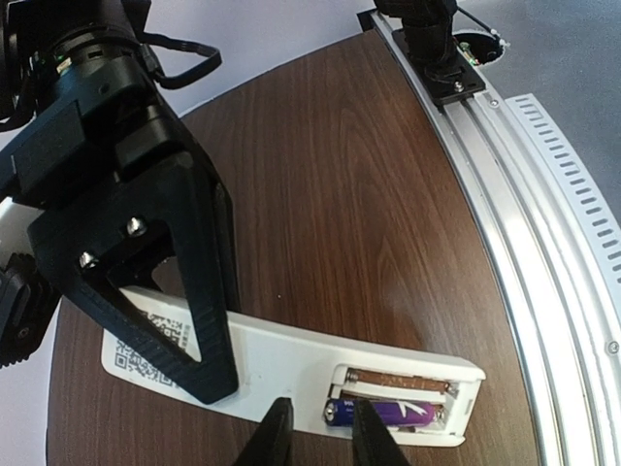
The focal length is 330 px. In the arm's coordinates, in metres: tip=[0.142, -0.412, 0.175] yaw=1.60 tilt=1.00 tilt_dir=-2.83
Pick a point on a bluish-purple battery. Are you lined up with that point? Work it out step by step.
Bluish-purple battery: pixel (395, 413)
Where the gripper would land if lowered straight down: (336, 412)
Offset right in the picture ≈ 0.018 m
Offset up in the picture ≈ -0.001 m
Picture right, in the arm's axes = (cos(yaw), sin(yaw)) = (cos(1.60), sin(1.60)) = (-0.029, 1.000)
Picture up, in the arm's axes = (-sin(yaw), cos(yaw)) = (-1.000, -0.029)
Move = offset right × picture right + offset up × picture up = 0.018 × (-0.029, 1.000) + (-0.001) × (-1.000, -0.029) = (0.000, 0.018) m
Target = tip + move = (0.142, -0.412) + (0.000, 0.018) = (0.142, -0.394) m
Length of the move = √(0.000² + 0.018²) = 0.018 m
Lined up (within 0.02 m)? 0.018 < 0.02, so yes
